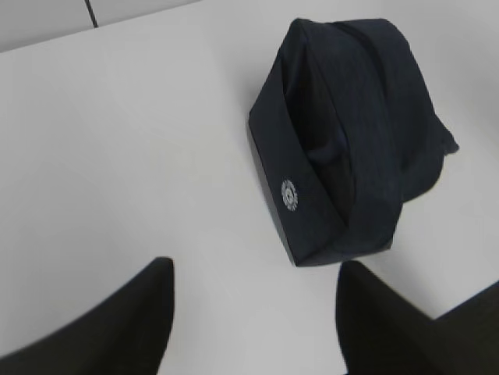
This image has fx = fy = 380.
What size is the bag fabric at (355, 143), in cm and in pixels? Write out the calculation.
True size ≈ 22.0 cm
Edges: (315, 22), (389, 246)
Size in the image = √((389 − 315)² + (246 − 22)²) = 236 px
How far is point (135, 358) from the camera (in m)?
0.085
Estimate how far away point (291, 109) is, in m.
0.405
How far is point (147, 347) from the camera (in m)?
0.094
